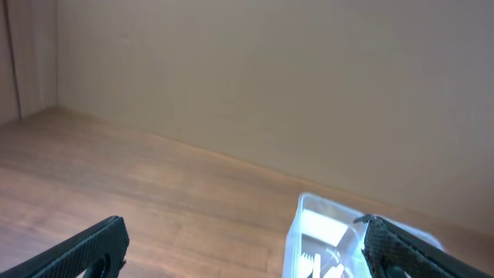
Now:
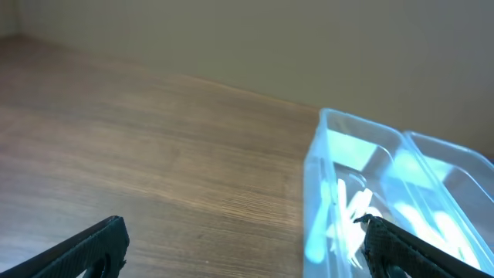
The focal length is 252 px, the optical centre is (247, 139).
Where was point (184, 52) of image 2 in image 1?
[192, 127]
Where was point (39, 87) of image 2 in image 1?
[71, 160]
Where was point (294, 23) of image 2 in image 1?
[284, 111]
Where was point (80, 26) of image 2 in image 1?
[107, 102]
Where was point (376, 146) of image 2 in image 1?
[347, 226]
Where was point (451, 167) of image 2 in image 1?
hidden
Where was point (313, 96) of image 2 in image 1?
[301, 169]
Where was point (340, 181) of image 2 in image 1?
[316, 256]
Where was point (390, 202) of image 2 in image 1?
[357, 276]
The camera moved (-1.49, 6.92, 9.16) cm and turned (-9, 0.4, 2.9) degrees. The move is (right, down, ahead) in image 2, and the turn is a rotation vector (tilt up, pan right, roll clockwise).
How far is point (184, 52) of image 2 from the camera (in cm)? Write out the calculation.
In image 1: (192, 127)
Lens distortion: small
With the camera's turn undone = (192, 127) rotated by (9, -0.4, -2.9) degrees = (188, 90)
Disparity in y = 90 − 52 = 38 px
Pixels from centre = 90 − 139 = -49 px
Depth = (focal length × move down − pixels from centre × move ahead) / disparity = (252 × 6.92 − (-49) × 9.16) / 38 = (1743.84 − (-448.84)) / 38 = 2192.68 / 38 = 57.7 cm
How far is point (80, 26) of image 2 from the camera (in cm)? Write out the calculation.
In image 1: (107, 102)
Lens distortion: small
With the camera's turn undone = (107, 102) rotated by (9, -0.4, -2.9) degrees = (97, 68)
Disparity in y = 68 − 26 = 42 px
Pixels from centre = 68 − 139 = -71 px
Depth = (focal length × move down − pixels from centre × move ahead) / disparity = (252 × 6.92 − (-71) × 9.16) / 42 = (1743.84 − (-650.36)) / 42 = 2394.2 / 42 = 57.0 cm
